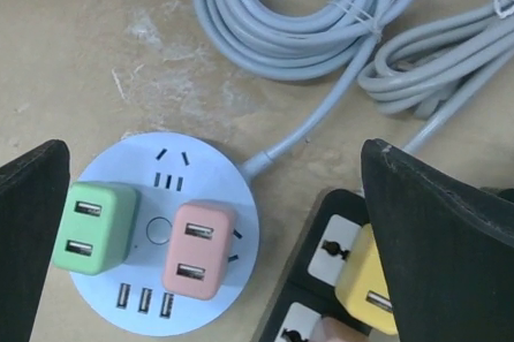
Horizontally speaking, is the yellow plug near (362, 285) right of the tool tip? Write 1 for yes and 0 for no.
1
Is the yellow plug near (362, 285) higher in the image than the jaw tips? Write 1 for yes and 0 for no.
0
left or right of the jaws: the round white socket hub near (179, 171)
left
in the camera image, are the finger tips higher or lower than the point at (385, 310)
higher
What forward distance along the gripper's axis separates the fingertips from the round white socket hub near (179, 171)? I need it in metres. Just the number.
0.059
